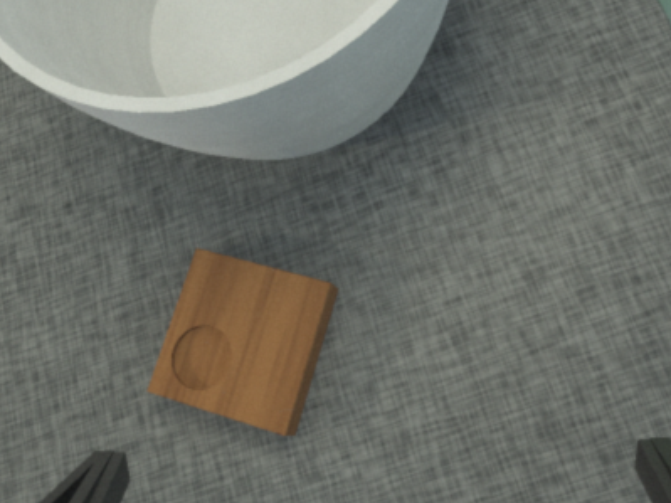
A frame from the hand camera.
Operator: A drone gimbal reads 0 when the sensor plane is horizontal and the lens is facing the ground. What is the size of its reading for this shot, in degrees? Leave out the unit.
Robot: 19
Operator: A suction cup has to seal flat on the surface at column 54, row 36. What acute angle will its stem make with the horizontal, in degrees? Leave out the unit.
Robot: 12
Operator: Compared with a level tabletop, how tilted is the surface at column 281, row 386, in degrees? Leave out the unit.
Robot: 0
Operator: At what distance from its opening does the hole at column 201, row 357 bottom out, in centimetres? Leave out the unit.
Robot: 0.3
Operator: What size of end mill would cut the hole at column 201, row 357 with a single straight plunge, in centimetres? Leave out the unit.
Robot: 2.6
